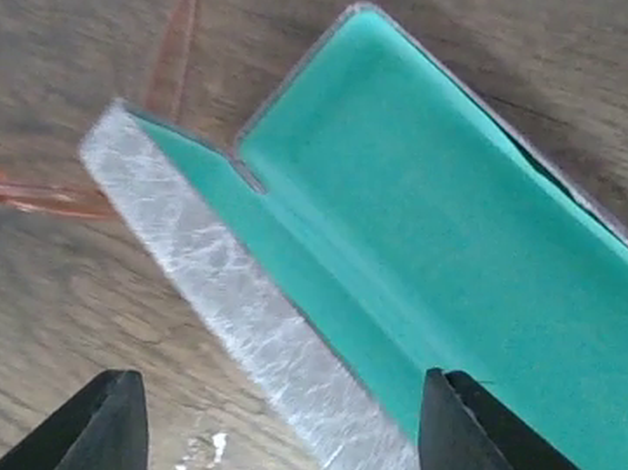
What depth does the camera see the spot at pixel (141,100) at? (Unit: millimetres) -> 251 millimetres, roughly.
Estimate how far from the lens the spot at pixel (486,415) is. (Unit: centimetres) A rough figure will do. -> I'd say 8 centimetres.
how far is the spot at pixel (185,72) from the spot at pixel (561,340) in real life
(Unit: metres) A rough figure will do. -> The distance is about 0.15 metres.
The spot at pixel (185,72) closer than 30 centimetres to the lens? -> yes
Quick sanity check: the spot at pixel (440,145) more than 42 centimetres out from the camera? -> no
